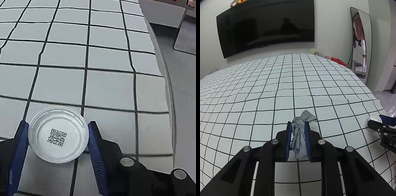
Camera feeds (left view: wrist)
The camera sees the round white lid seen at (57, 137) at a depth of 0.12 m.
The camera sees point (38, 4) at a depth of 0.23 m.
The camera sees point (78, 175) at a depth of 0.12 m.
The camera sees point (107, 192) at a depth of 0.07 m.
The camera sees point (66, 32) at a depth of 0.20 m.
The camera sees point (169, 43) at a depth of 1.37 m.
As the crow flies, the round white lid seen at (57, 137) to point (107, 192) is 0.06 m.
